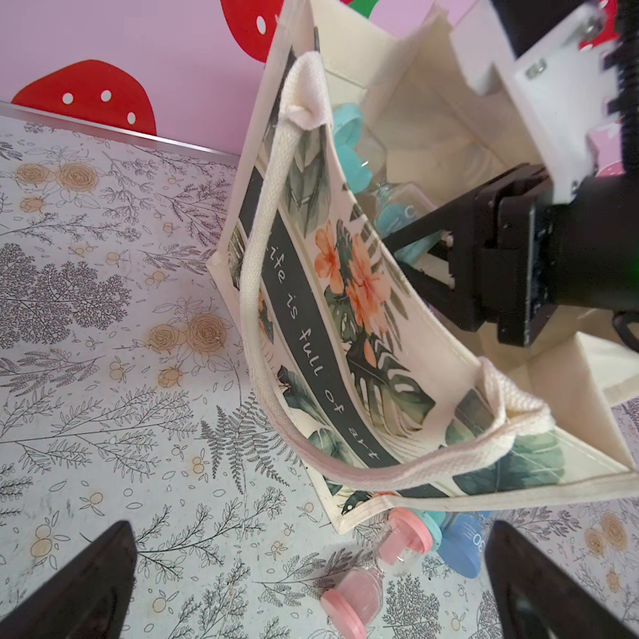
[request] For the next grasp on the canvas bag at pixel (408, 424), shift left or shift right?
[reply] right
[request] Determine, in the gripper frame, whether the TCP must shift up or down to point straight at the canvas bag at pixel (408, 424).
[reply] down
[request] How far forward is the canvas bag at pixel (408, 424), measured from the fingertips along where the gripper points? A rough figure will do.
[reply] 0.09 m
